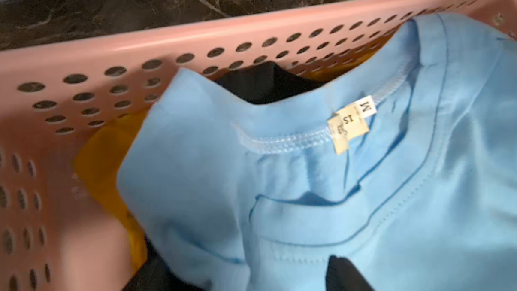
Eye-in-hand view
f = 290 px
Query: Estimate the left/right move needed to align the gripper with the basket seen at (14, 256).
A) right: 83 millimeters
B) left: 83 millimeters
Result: B
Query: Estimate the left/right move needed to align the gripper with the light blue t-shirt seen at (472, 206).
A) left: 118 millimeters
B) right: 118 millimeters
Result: B
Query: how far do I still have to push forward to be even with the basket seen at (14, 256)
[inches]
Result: 0.3 inches
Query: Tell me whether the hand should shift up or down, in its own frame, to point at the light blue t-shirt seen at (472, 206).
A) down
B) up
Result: A
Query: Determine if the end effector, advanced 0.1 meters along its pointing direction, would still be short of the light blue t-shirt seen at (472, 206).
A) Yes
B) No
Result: B
